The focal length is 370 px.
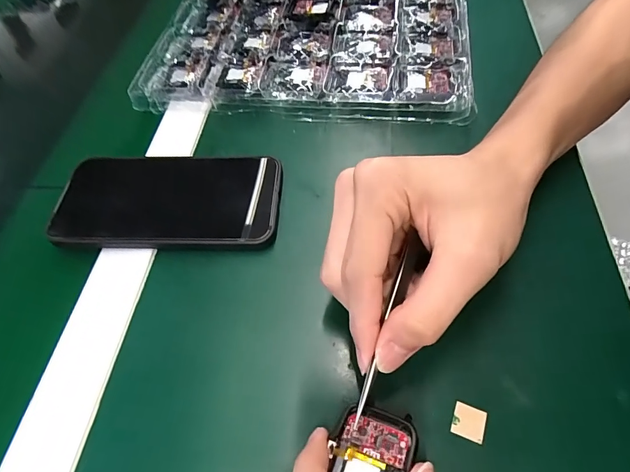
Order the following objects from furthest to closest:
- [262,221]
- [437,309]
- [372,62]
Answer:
[372,62], [262,221], [437,309]

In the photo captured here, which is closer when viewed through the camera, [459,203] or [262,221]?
[459,203]

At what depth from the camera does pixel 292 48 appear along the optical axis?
0.338 meters

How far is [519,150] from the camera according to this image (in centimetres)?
20.6

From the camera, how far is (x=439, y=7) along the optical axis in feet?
1.174

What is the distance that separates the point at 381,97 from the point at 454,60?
7.6 centimetres

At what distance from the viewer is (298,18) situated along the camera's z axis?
1.147ft

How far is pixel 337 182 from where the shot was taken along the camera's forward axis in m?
0.200

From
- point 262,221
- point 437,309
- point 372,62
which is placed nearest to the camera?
point 437,309

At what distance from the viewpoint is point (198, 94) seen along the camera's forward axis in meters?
0.319

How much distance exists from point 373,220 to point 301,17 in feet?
0.883

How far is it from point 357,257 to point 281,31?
27.7 centimetres

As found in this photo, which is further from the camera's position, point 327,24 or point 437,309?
point 327,24

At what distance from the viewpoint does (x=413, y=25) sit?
34.3 cm

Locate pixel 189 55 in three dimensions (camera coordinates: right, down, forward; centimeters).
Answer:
(-12.1, -17.4, 35.7)

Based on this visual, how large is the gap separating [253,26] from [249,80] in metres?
0.087

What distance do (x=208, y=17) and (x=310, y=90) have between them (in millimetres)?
181

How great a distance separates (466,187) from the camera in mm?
181

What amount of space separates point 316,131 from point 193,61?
139 mm

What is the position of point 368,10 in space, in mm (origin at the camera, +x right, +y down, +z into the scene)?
(54, -225, 369)

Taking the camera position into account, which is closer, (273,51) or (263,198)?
(263,198)

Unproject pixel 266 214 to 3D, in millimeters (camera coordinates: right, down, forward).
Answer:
(-35, -15, 265)

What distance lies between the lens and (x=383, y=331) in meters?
0.173
